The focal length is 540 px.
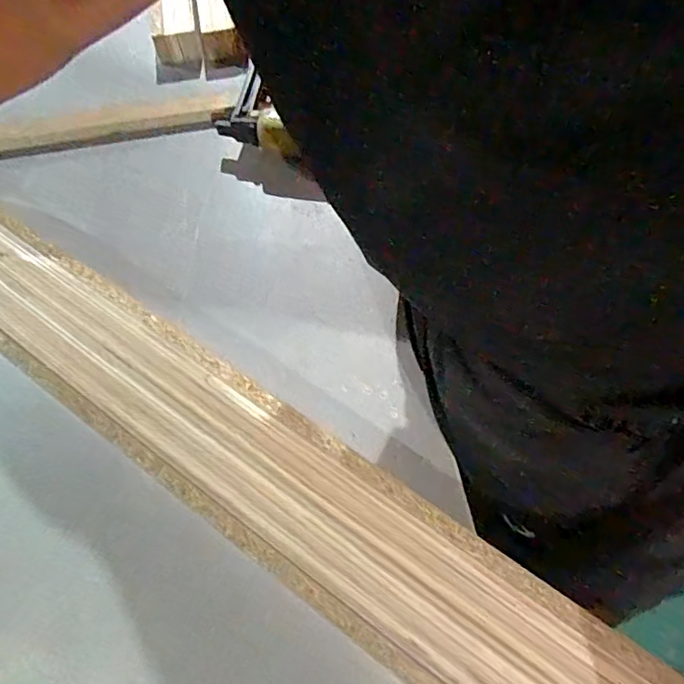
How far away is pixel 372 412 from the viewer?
1.636 feet

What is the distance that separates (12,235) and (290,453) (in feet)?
1.221

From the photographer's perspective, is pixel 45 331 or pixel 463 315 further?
pixel 45 331

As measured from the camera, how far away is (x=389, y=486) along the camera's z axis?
1.407 ft

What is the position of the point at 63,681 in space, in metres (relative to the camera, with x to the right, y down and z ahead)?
(-0.212, 0.258, 0.403)

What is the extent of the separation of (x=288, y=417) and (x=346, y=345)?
11.3cm

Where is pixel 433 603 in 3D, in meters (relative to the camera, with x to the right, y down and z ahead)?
(0.066, 0.190, 0.391)

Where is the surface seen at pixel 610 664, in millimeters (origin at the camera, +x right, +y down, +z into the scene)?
(185, 224, 373)

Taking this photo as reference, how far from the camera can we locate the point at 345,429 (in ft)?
1.619

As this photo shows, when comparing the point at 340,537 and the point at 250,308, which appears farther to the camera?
the point at 250,308

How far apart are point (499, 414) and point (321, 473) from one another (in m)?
0.147

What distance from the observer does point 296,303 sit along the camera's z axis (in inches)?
22.55

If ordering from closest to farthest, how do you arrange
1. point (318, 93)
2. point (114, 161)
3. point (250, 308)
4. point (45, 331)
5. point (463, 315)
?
point (318, 93) → point (463, 315) → point (45, 331) → point (250, 308) → point (114, 161)

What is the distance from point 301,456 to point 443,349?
0.472 ft

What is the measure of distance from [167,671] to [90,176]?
1.746 feet

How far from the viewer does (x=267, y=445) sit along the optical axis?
444 mm

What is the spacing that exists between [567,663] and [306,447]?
0.789 feet

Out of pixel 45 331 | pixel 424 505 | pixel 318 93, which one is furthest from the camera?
pixel 45 331

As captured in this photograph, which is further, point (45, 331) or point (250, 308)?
point (250, 308)

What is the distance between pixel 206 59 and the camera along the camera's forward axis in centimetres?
70.8

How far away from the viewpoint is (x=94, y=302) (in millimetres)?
501

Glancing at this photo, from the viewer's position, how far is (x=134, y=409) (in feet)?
1.492

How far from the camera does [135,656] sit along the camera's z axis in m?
0.414
